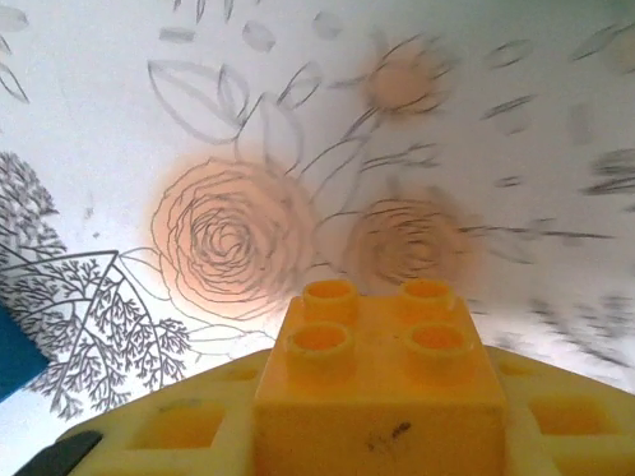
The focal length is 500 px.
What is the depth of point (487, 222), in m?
0.112
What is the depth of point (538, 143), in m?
0.109
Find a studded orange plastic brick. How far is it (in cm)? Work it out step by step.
Position in the image: (380, 394)
Edge pixels: (260, 384), (500, 384)
Size in pixels = 500 − 260 = 240 px
Actual size ≈ 3.3 cm
Distance = focal length × actual size / size in pixels = 500 × 3.3 / 240 = 6.9 cm
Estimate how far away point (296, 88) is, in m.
0.112
